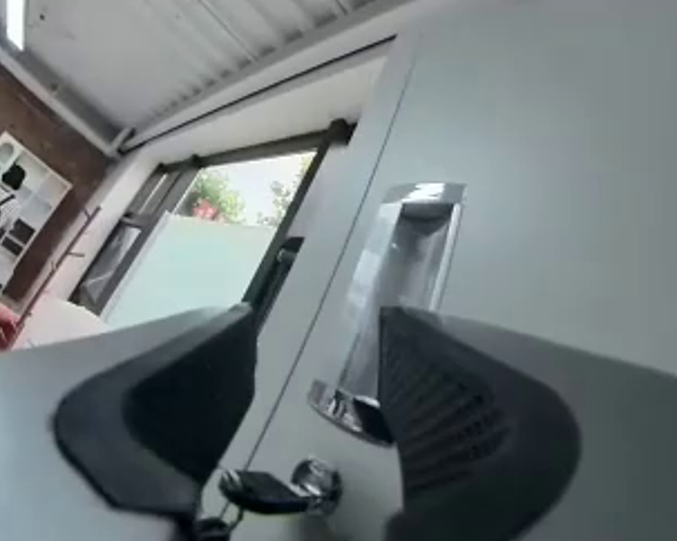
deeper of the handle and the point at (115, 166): the point at (115, 166)
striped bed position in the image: can't see any striped bed
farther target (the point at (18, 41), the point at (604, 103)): the point at (18, 41)
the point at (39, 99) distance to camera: 287 cm
